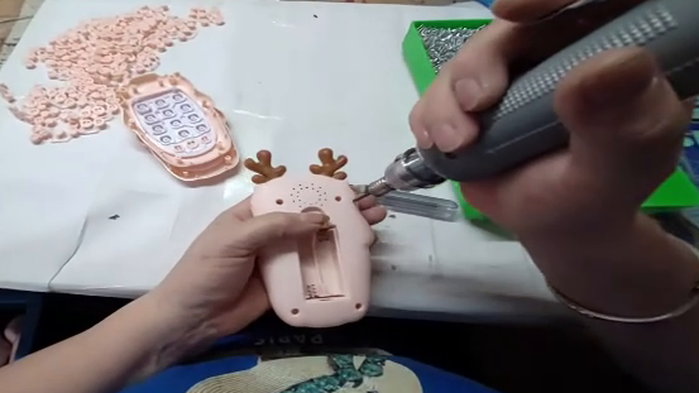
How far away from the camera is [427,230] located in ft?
1.054

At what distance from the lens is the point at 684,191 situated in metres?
0.343

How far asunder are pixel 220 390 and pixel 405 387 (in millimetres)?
96

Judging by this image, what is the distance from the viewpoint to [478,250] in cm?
32.4

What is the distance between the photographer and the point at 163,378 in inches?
8.05

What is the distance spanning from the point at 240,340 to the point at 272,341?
0.075 feet

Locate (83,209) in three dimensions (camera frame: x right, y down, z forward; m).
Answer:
(-0.200, 0.014, 0.264)

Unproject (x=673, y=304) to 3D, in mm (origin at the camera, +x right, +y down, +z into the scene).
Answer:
(130, 59, 213)

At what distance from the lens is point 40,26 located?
331 mm

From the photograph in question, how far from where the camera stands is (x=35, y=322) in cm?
35.0

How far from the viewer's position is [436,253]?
0.315 m

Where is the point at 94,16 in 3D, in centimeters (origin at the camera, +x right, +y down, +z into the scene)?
(-25.9, -24.7, 34.7)

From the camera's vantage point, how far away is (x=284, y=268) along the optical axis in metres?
0.226

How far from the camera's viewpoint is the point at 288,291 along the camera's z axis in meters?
0.225
